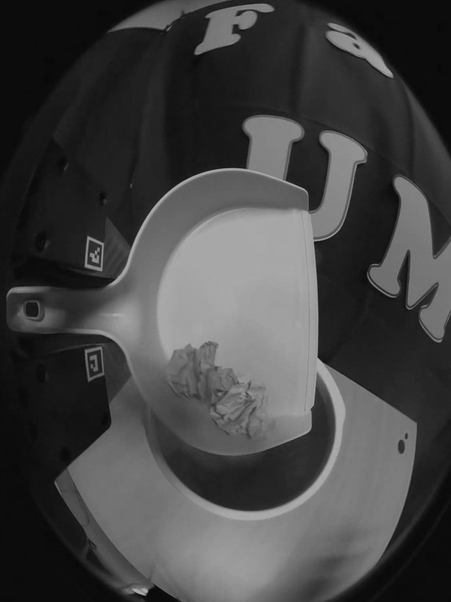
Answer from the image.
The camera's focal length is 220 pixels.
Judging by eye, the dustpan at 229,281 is 6 inches from the camera.
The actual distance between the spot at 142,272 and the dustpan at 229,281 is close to 3 inches.
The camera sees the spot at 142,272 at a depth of 5 inches.
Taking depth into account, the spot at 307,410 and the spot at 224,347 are 4 inches apart.
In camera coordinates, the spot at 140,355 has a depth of 4 inches.
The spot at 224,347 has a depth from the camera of 6 inches.
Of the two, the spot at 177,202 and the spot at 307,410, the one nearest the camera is the spot at 177,202.
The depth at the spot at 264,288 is 6 inches.
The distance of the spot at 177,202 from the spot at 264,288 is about 4 inches.
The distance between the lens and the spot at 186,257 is 6 inches.
